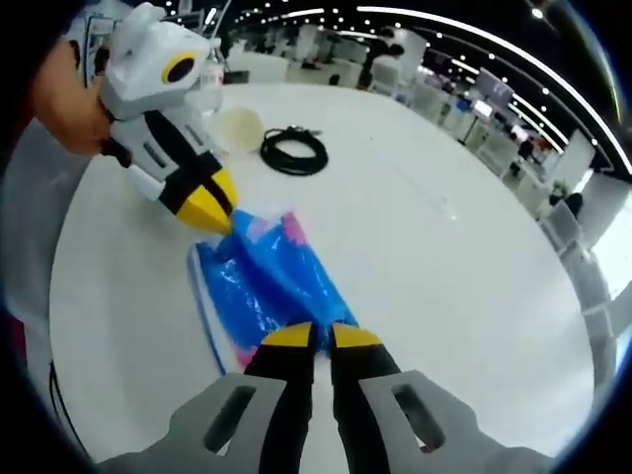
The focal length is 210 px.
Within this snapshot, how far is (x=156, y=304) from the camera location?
126 mm

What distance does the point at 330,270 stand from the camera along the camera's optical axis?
0.613 ft

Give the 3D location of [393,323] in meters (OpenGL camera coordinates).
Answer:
(0.064, -0.080, -0.164)

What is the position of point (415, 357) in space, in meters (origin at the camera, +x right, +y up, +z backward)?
(0.082, -0.109, -0.145)

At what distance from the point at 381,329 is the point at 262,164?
0.803ft

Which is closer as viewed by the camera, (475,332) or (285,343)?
(285,343)

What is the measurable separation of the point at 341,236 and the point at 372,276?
0.05 m

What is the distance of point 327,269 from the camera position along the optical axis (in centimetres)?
18.7

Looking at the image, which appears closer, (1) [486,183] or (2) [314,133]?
(2) [314,133]

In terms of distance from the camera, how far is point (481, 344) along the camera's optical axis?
0.16 metres

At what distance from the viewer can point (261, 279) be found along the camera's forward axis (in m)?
0.15

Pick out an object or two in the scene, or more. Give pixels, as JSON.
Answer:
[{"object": "black cable coil", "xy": [294, 150]}]

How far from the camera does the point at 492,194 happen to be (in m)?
0.44

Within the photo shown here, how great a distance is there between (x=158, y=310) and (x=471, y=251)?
37.9 centimetres

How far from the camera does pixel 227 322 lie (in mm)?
132

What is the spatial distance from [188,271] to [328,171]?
0.722 ft

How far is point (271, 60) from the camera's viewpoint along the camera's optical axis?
4.877 feet

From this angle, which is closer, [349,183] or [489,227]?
[349,183]
